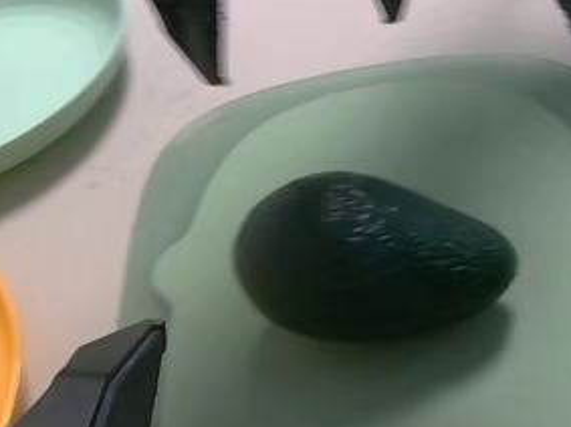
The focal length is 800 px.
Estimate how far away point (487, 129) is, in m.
0.315
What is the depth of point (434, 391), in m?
0.247
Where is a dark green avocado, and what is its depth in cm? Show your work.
Location: (346, 256)
Opposite edges: (235, 255), (515, 255)
Apparent span = 515 - 235 = 280 px
Actual span ≈ 8.5 cm
Depth = focal length * actual span / apparent span = 800 * 8.5 / 280 = 24.3 cm
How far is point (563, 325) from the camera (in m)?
0.251
